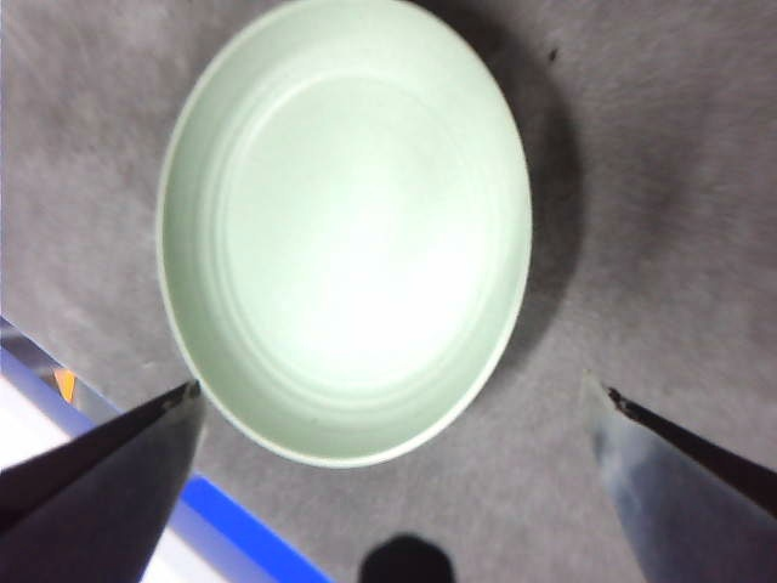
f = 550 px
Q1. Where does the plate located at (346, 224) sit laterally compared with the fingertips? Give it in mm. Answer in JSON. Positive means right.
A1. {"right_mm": -23}

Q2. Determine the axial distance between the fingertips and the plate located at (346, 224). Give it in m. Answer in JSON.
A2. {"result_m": 0.127}

